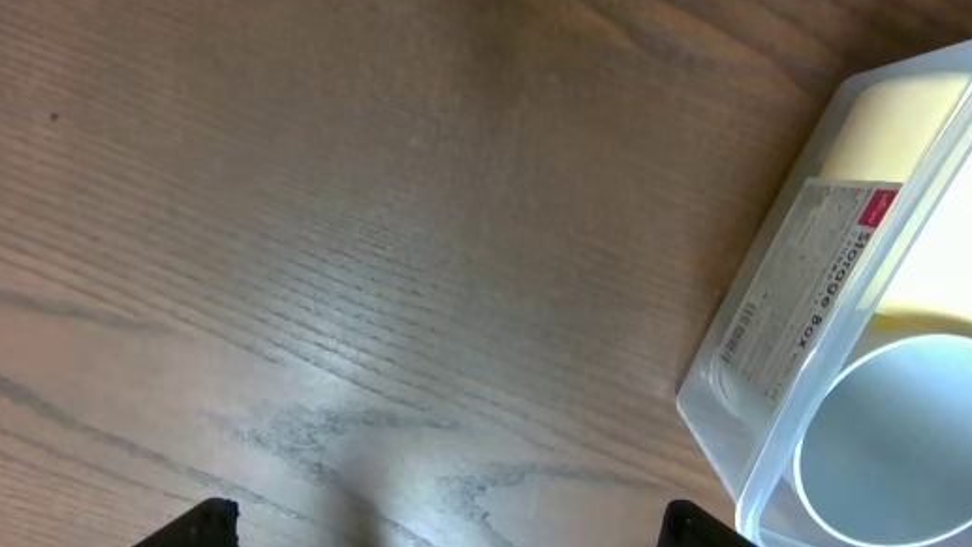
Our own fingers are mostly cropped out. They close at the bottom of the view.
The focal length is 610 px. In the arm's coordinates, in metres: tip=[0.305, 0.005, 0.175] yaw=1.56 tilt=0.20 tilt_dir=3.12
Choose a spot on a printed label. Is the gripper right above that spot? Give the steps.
Printed label: pixel (837, 213)
Spot straight below the gripper: (436, 288)
Error right in the picture ≈ 0.139 m
Error up in the picture ≈ 0.039 m
Picture right, in the arm's axes = (cos(yaw), sin(yaw)) = (cos(1.56), sin(1.56)) = (0.011, 1.000)
Picture up, in the arm's axes = (-sin(yaw), cos(yaw)) = (-1.000, 0.011)
Move = error right × picture right + error up × picture up = 0.139 × (0.011, 1.000) + 0.039 × (-1.000, 0.011) = (-0.037, 0.139) m
Target = tip + move = (0.305, 0.005) + (-0.037, 0.139) = (0.268, 0.144) m
Length of the move = √((-0.037)² + 0.139²) = 0.144 m
Lined up (within 0.02 m)? 0.144 ≥ 0.02, so no
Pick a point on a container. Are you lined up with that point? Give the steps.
Container: pixel (775, 401)
Spot straight below the gripper: (436, 288)
Error right in the picture ≈ 0.111 m
Error up in the picture ≈ -0.020 m
Picture right, in the arm's axes = (cos(yaw), sin(yaw)) = (cos(1.56), sin(1.56)) = (0.011, 1.000)
Picture up, in the arm's axes = (-sin(yaw), cos(yaw)) = (-1.000, 0.011)
Move = error right × picture right + error up × picture up = 0.111 × (0.011, 1.000) + (-0.020) × (-1.000, 0.011) = (0.021, 0.111) m
Target = tip + move = (0.305, 0.005) + (0.021, 0.111) = (0.326, 0.116) m
Length of the move = √(0.021² + 0.111²) = 0.113 m
Lined up (within 0.02 m)? 0.113 ≥ 0.02, so no
